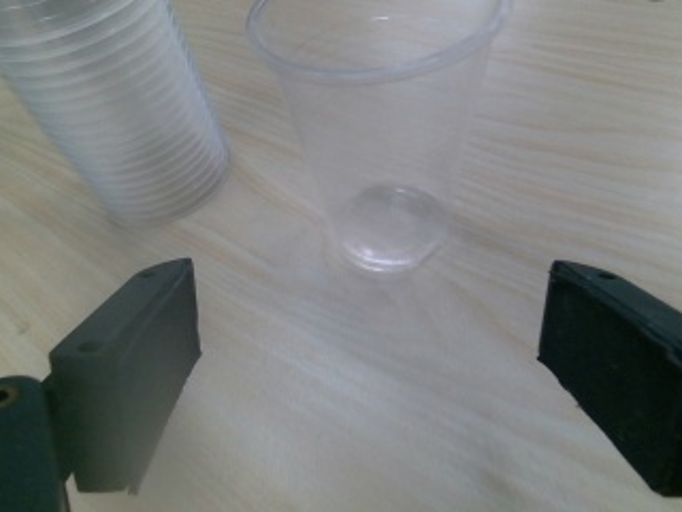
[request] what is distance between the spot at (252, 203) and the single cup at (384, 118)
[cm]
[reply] I get 11.2 cm.
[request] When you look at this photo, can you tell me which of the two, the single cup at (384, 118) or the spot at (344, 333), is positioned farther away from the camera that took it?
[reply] I'd go with the spot at (344, 333).
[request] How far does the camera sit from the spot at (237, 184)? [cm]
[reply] 22.7 cm, roughly.
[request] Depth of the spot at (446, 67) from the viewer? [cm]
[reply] The spot at (446, 67) sits about 11.0 cm away.
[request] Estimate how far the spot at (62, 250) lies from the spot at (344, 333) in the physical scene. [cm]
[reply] It's about 14.4 cm.
